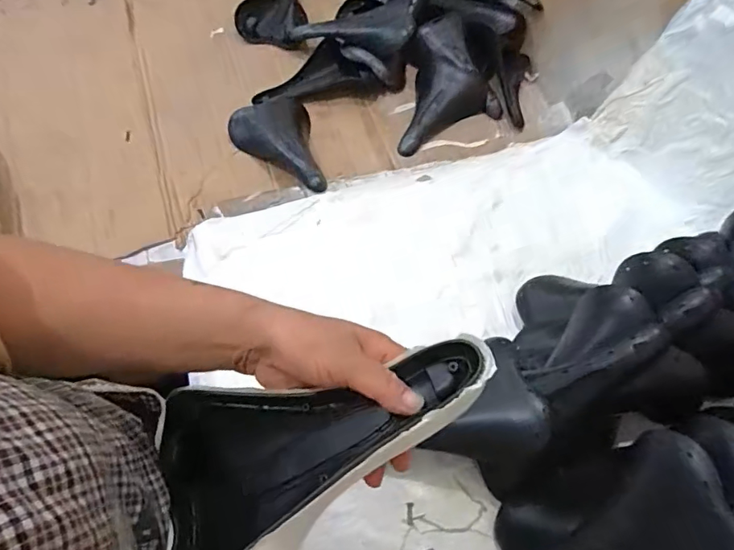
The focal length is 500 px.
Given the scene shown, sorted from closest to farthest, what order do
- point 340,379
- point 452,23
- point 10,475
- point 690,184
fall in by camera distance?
point 10,475
point 340,379
point 690,184
point 452,23

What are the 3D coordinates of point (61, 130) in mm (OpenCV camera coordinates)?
(-556, -263, 907)

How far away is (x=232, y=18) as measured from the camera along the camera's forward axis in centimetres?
107.2

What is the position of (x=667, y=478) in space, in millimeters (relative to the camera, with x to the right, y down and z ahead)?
(263, 178, 436)

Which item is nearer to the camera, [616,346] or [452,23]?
[616,346]

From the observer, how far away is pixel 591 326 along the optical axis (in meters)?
0.560

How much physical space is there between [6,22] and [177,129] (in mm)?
425

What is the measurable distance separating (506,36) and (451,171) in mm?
472

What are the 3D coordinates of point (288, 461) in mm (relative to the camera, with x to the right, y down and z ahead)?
(-53, 125, 334)

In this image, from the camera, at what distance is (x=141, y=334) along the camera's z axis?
0.316m

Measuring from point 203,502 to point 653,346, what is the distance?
44.7 cm

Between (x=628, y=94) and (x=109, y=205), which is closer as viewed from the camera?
(x=628, y=94)

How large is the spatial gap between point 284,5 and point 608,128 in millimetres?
712

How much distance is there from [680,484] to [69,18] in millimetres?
1256

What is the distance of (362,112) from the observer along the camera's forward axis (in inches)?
39.82

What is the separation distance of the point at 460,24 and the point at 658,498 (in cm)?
100.1

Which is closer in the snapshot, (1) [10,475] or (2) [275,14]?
(1) [10,475]

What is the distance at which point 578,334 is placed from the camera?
0.565 m

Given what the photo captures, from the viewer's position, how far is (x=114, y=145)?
0.893m

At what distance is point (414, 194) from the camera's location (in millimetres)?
818

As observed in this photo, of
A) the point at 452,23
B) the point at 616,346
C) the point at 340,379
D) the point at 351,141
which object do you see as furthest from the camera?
the point at 452,23

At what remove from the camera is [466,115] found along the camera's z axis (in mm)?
1021

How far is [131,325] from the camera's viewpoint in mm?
313
